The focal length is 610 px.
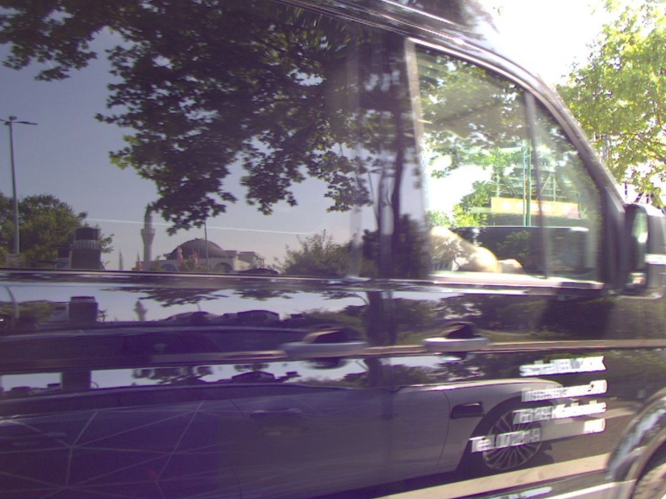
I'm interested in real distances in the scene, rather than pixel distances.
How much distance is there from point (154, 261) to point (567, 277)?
4.78ft

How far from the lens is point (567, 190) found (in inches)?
91.0

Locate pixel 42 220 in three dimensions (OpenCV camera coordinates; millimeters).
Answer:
(-618, -60, 1324)

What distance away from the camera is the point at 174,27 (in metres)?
1.48

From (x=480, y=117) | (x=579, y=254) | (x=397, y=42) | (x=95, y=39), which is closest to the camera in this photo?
(x=95, y=39)

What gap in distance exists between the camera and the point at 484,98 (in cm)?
238

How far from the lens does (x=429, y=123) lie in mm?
2820

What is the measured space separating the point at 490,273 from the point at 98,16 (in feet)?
4.20

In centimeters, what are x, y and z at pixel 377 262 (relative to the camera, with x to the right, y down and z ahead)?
(13, 3, 171)

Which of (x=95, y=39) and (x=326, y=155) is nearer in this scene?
(x=95, y=39)

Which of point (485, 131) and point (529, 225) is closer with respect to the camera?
point (529, 225)

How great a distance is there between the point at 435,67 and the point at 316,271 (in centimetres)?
93

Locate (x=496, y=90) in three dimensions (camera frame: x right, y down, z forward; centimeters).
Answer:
(61, -57, 224)

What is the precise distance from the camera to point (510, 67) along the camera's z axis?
2.04 meters

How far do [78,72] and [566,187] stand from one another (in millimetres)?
1763

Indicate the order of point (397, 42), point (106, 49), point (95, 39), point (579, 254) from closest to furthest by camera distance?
point (106, 49) < point (95, 39) < point (397, 42) < point (579, 254)

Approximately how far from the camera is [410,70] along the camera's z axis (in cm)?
206

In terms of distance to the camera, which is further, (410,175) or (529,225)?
(529,225)

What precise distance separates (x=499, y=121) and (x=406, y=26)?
857 millimetres

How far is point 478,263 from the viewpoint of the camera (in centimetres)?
195

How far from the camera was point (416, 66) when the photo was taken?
6.91 ft

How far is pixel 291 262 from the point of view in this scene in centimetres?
157

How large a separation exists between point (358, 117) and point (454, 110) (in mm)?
1089
